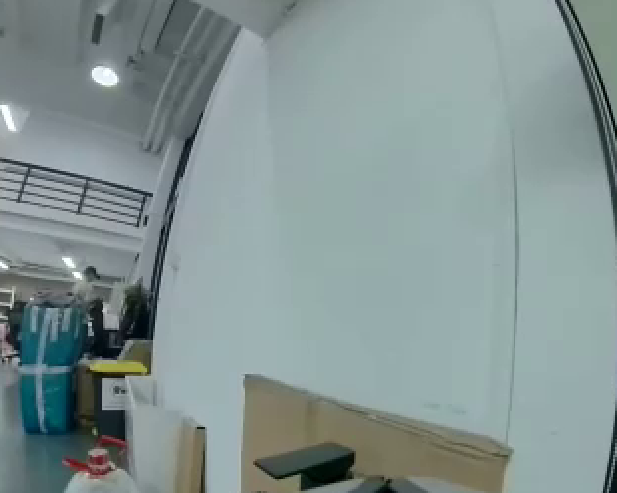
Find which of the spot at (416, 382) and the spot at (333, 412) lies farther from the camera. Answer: spot at (333, 412)
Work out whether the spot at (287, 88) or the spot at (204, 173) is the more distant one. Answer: spot at (204, 173)
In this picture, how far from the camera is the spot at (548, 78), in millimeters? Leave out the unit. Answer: 273
